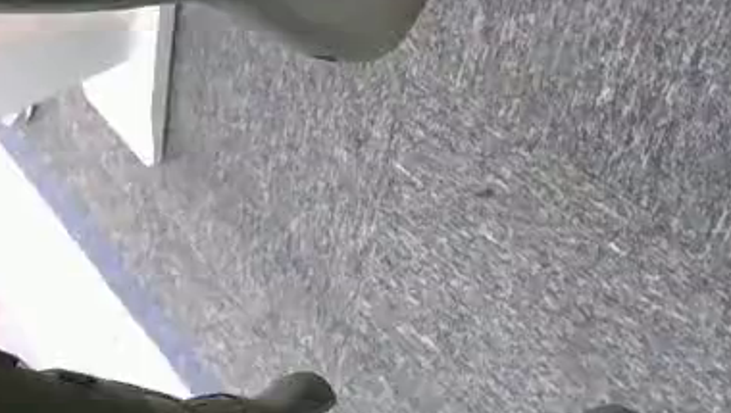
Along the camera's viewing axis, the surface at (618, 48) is 66.7 centimeters out.
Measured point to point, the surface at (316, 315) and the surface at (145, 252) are 46.9 centimeters apart.
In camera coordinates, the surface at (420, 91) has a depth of 85.5 centimeters.
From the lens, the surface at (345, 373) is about 107.8 centimeters away.
